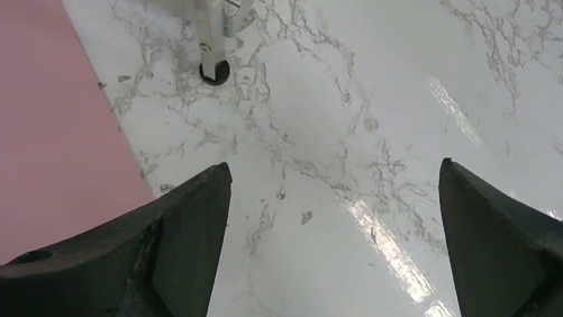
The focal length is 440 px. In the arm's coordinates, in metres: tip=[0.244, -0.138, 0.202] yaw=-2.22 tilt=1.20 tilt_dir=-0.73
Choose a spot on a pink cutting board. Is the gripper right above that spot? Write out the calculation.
Pink cutting board: pixel (55, 170)
Spot straight below the gripper: (283, 221)
Offset right in the picture ≈ -0.159 m
Offset up in the picture ≈ 0.030 m
Picture right, in the arm's axes = (cos(yaw), sin(yaw)) = (cos(-2.22), sin(-2.22)) = (-0.605, -0.797)
Picture up, in the arm's axes = (-sin(yaw), cos(yaw)) = (0.797, -0.605)
Move = offset right × picture right + offset up × picture up = -0.159 × (-0.605, -0.797) + 0.030 × (0.797, -0.605) = (0.120, 0.109) m
Target = tip + move = (0.244, -0.138) + (0.120, 0.109) = (0.364, -0.029) m
Length of the move = √(0.120² + 0.109²) = 0.162 m
Lined up (within 0.02 m)? 0.162 ≥ 0.02, so no
